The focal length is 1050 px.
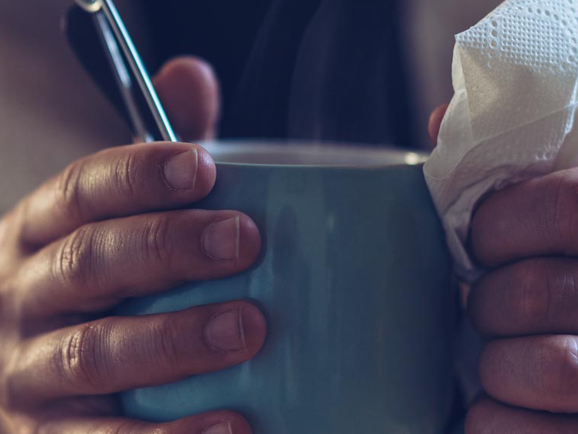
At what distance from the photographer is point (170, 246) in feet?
0.80

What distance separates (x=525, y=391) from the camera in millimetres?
246

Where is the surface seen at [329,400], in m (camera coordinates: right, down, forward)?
(0.01, 0.04, 0.26)

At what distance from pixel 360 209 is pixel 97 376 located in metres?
0.08

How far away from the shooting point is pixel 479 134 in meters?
0.24

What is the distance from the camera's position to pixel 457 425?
292 mm

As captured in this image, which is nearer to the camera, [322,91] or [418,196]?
[418,196]

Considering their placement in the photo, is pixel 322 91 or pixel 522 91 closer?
pixel 522 91

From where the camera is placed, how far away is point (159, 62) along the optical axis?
38 cm

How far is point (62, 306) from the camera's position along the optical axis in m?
0.27

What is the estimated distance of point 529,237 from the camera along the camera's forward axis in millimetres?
242

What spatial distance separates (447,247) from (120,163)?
9cm

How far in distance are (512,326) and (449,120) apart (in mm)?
51

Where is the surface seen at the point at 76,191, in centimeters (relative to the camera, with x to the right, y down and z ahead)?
(-5, -1, 26)

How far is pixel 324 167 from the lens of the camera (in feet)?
0.82

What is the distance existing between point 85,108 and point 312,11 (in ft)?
0.60

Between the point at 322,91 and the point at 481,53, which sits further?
the point at 322,91

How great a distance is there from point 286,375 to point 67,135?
0.29 metres

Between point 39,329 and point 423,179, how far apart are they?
0.11m

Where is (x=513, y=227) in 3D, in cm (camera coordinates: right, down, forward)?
(5, 0, 24)

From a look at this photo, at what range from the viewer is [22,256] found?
0.98ft
